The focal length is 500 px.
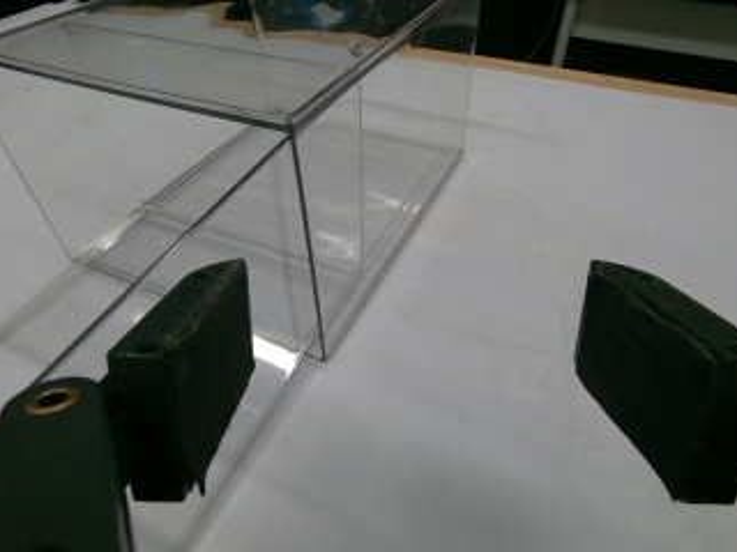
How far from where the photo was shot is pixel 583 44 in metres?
1.508

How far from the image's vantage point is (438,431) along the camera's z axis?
192mm

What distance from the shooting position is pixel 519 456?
0.604 ft

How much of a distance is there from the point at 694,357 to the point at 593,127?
329 millimetres

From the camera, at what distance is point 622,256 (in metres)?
0.259

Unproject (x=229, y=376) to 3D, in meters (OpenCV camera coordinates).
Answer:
(-0.024, 0.017, 0.086)

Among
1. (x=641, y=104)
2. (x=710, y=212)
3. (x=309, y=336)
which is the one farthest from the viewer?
(x=641, y=104)

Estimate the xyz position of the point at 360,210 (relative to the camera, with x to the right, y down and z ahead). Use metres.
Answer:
(-0.003, -0.026, 0.198)

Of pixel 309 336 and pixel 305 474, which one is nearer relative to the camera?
pixel 305 474

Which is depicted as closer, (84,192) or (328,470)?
(328,470)

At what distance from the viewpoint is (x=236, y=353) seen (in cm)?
8.9

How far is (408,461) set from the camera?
0.603 feet

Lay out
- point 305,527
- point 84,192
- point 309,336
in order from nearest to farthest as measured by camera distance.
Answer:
point 305,527
point 309,336
point 84,192

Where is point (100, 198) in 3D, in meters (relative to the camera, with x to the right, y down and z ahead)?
(-0.137, -0.039, 0.257)

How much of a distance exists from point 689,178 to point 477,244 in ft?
0.505

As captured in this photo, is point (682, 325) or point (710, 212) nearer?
point (682, 325)

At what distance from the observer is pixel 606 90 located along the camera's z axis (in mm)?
398

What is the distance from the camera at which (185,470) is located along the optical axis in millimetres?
71

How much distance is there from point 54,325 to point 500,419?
8.18 inches

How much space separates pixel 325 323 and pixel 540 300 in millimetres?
106

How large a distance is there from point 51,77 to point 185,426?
15.7cm

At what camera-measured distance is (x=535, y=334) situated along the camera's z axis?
22.4 cm
